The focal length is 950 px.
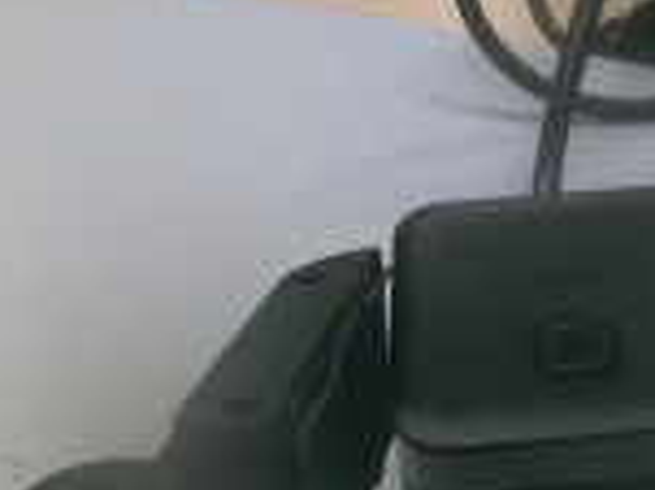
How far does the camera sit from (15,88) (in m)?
0.37

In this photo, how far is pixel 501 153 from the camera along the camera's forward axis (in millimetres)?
288

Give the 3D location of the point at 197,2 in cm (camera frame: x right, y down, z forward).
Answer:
(-5.0, -9.8, 40.3)

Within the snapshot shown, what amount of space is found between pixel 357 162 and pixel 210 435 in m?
0.22

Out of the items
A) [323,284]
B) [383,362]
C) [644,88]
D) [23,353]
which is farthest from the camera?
[644,88]

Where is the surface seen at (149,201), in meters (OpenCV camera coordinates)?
(-0.050, -0.013, 0.298)

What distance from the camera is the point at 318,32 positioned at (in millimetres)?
368

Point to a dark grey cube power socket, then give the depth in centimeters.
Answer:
(579, 392), 13.7 centimeters

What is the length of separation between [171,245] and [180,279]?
17 millimetres

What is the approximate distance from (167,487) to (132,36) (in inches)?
13.07

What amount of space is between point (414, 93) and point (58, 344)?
14.1 centimetres

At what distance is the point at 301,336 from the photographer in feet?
0.30

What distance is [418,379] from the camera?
0.476 ft

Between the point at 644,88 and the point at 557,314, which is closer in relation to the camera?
the point at 557,314

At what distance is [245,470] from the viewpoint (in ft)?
0.25

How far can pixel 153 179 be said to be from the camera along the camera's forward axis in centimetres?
30.7

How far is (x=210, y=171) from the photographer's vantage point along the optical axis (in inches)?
12.02

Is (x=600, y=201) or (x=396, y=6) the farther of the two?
(x=396, y=6)
